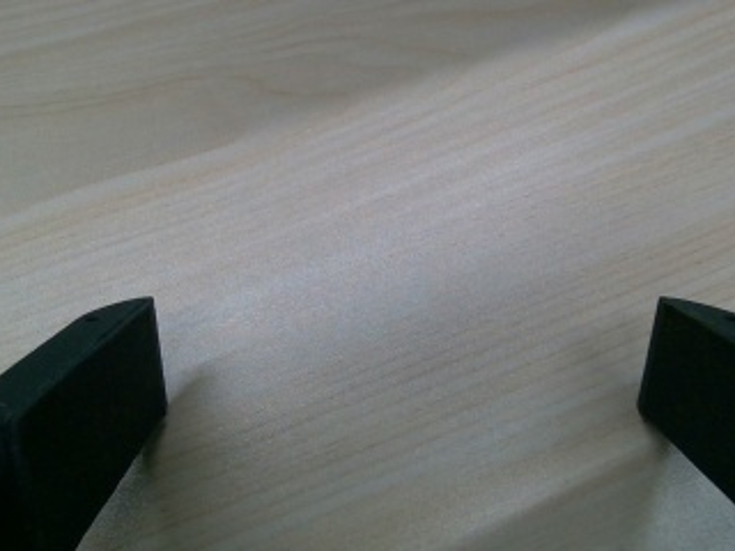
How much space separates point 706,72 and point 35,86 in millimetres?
240

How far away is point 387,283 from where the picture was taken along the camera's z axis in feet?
0.47

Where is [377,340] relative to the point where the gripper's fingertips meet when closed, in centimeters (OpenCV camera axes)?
(-0.4, 1.0, 2.3)

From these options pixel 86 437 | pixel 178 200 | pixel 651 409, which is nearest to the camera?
pixel 86 437

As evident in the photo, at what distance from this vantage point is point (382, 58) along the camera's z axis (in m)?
0.18

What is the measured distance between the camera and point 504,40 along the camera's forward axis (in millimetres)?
184

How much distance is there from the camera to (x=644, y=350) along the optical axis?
0.14 m

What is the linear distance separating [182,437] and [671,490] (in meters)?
0.12

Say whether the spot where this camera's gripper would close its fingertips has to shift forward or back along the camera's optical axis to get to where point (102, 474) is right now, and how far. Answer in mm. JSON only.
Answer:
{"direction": "back", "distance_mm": 38}

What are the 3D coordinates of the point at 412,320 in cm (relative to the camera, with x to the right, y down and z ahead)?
(1.2, 1.2, 13.9)

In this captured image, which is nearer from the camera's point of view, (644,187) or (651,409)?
(651,409)

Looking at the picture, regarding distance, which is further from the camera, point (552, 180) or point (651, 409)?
point (552, 180)

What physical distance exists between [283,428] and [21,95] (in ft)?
0.50

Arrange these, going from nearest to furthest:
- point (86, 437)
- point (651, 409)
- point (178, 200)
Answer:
point (86, 437), point (651, 409), point (178, 200)

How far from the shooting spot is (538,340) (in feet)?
0.45

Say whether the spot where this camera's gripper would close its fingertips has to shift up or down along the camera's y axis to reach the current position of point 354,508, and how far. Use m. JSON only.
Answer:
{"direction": "down", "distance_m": 0.048}

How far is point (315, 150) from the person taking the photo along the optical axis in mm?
162

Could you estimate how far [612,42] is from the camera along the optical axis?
0.608 feet

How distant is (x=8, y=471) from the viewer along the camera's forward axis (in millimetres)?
58

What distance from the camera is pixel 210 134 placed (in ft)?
0.54

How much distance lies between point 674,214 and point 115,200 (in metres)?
0.17

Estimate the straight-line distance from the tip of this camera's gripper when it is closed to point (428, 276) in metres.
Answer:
0.03

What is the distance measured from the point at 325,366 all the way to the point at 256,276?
0.03 metres

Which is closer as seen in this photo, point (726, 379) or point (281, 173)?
point (726, 379)

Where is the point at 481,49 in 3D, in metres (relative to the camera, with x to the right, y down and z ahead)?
(0.041, -0.082, 0.182)

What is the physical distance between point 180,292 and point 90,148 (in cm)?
6.4

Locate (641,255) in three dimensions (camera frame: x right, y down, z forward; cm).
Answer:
(8.1, -0.6, 14.9)
